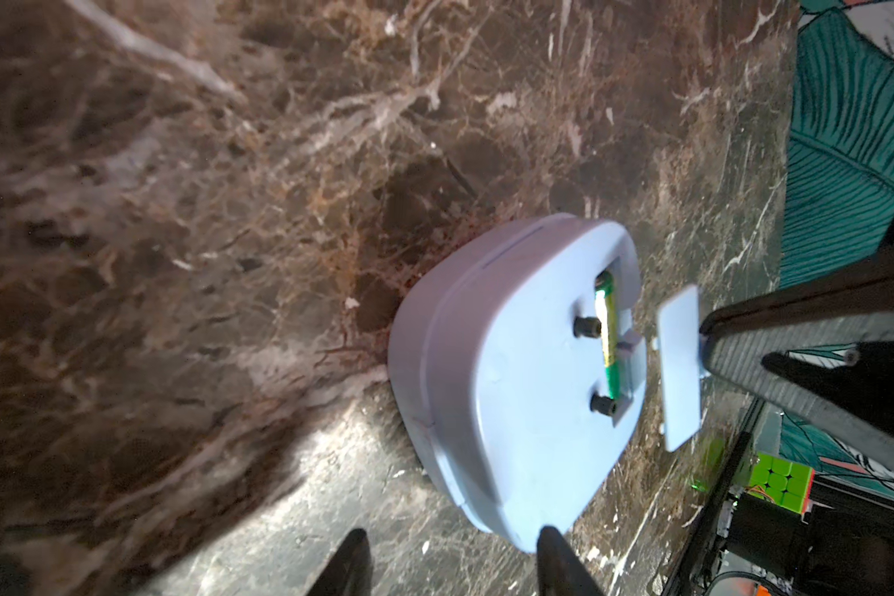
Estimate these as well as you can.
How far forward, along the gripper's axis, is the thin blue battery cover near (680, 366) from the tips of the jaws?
3.7 centimetres ahead.
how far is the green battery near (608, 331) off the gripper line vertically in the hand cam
Jog 3.3 centimetres up.
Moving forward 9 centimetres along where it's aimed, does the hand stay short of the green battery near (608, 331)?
No.
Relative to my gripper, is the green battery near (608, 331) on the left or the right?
right
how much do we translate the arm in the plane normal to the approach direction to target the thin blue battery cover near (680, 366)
Go 7.0 centimetres right and 2.7 centimetres up.
